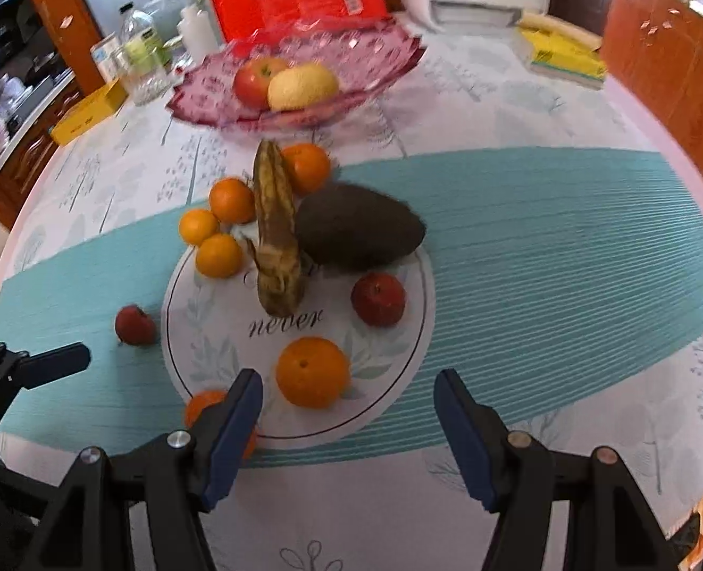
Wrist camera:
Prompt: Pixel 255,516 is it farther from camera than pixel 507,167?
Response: no

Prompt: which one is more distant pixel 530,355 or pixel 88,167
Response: pixel 88,167

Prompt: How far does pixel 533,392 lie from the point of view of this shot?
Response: 173 mm

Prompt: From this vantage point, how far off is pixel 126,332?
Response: 193 mm

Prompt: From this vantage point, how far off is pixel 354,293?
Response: 195 mm

